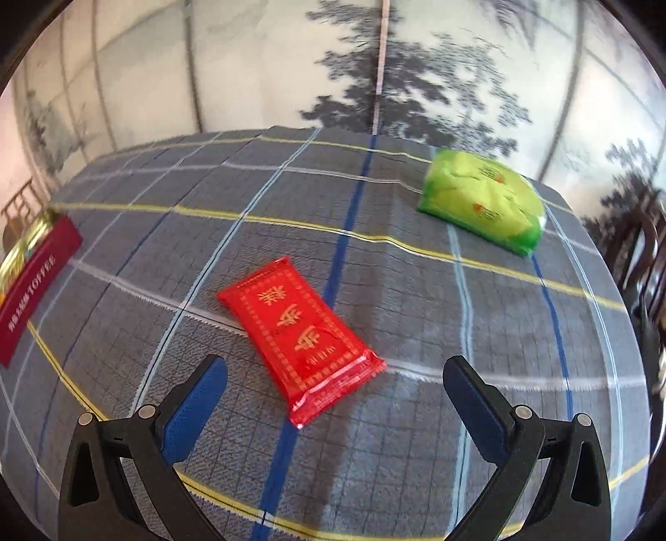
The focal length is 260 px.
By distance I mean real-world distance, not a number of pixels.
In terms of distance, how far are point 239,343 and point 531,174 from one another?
78.4 cm

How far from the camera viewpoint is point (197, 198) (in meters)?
0.263

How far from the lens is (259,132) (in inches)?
16.31

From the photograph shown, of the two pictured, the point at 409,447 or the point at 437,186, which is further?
the point at 437,186

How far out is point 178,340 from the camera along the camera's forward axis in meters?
0.152

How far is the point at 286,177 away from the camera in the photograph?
0.957 ft

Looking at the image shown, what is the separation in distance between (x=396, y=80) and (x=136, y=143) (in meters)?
0.887

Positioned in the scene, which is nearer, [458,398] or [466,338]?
[458,398]

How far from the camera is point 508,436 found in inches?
2.02

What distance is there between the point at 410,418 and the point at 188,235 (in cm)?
24.4

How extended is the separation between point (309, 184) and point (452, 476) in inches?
11.87

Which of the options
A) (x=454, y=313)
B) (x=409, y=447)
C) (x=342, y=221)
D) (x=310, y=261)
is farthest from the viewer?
(x=342, y=221)

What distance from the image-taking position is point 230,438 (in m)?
0.116

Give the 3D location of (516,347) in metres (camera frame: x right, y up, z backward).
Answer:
(0.139, -0.050, -0.155)

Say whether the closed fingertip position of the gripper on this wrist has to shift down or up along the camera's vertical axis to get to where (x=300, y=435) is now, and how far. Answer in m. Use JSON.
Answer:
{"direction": "down", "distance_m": 0.047}

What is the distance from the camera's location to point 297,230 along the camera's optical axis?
8.88 inches

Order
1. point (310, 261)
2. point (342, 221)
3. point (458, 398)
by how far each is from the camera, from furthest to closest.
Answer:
point (342, 221) → point (310, 261) → point (458, 398)

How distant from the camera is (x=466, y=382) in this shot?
0.079 metres

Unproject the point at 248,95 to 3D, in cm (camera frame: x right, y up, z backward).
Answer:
(-21.8, 47.4, -49.6)

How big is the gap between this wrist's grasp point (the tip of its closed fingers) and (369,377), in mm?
31

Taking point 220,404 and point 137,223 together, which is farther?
point 137,223

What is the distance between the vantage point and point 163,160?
0.362 m

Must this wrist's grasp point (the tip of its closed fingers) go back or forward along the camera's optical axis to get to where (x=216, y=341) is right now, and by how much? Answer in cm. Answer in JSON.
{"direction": "forward", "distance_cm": 2.6}

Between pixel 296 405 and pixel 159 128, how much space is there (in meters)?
0.914

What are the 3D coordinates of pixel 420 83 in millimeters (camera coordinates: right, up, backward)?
(187, 431, -409)

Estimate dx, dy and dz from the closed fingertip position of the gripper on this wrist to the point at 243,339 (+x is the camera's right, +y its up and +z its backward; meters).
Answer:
(-0.061, -0.001, -0.029)

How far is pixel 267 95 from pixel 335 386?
2.136 feet
